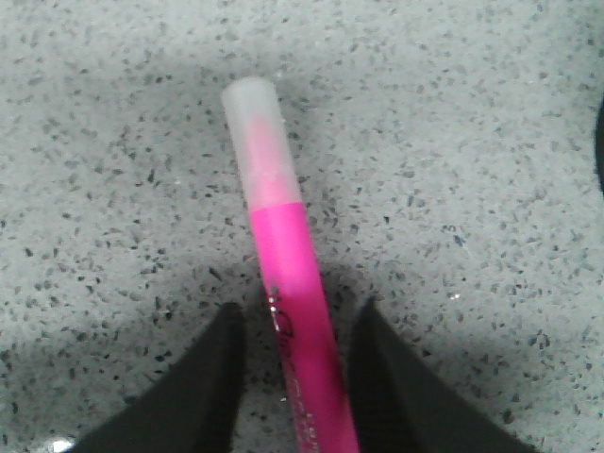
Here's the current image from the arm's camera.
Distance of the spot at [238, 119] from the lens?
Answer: 13 centimetres
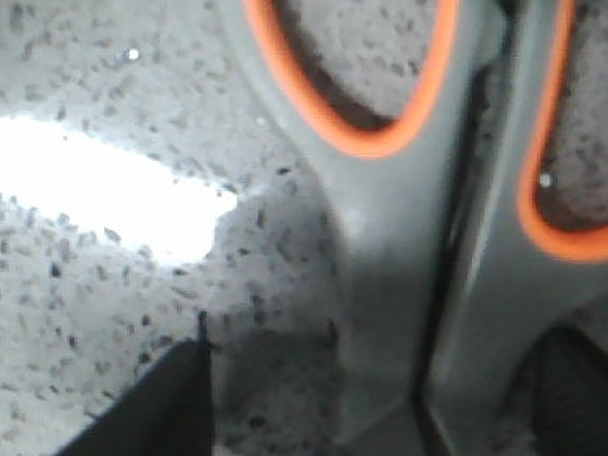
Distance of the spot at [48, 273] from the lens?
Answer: 13 centimetres
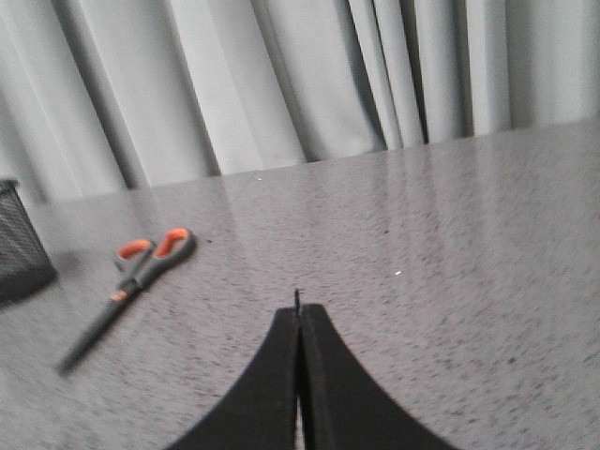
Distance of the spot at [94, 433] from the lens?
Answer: 24 centimetres
